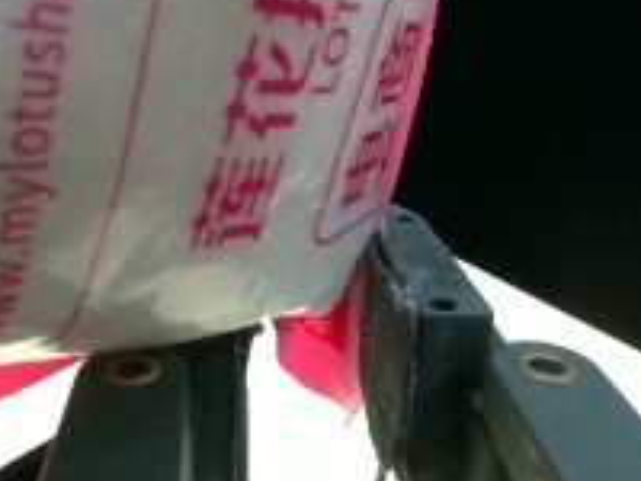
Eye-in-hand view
**Question:** Find the depth of the surface at x=411, y=360.
**Answer:** 77 mm

**Question:** Which one is farther, camera-wise: the surface at x=395, y=251 or the surface at x=75, y=251?
**Answer:** the surface at x=395, y=251

**Question:** How far does the camera sit from the surface at x=280, y=101?
**Answer:** 63 mm

**Question:** Estimate, in the real 3D scene, the distance from the surface at x=75, y=251 to the surface at x=280, y=101.
**Answer:** 23 mm

**Question:** When you look at this photo, can you tell me which of the two, the surface at x=479, y=315 or the surface at x=181, y=33, is positioned farther away from the camera that took it?
**Answer:** the surface at x=479, y=315

**Question:** please estimate depth for the surface at x=386, y=110
**Answer:** 74 mm

**Question:** If I drew a straight line from the surface at x=181, y=33 to the surface at x=395, y=251, how long would it be?
**Answer:** 45 mm

